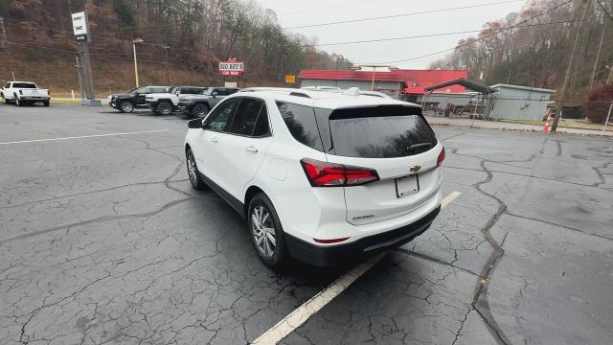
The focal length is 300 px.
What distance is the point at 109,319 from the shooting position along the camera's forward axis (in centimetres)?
233

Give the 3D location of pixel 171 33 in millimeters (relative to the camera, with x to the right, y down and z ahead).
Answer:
(-22988, -23806, 51938)

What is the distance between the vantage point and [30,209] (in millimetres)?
4223

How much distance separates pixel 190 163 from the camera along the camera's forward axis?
5.23m

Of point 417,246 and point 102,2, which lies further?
point 102,2

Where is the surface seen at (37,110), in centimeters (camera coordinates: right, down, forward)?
(-1599, -368, 1809)

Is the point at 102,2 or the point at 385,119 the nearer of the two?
the point at 385,119

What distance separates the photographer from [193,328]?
2283 millimetres

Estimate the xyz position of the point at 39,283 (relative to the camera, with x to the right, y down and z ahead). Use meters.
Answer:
(-2.38, 0.99, 2.71)

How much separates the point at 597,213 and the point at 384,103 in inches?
178

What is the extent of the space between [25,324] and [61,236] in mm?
1544

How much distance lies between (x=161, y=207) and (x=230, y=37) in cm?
6181

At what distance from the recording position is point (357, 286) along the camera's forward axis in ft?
9.24

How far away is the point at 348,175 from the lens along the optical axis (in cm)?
230

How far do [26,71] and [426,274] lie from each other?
149 feet

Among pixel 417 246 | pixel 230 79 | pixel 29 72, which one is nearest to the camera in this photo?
pixel 417 246

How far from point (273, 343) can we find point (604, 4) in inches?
2119

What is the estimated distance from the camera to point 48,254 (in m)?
3.16

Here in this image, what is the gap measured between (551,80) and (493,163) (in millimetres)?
63870

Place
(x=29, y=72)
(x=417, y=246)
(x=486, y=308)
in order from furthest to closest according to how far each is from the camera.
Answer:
1. (x=29, y=72)
2. (x=417, y=246)
3. (x=486, y=308)

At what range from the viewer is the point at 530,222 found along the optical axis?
4.31m

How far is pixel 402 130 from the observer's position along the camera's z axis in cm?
282

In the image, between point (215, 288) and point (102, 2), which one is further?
point (102, 2)
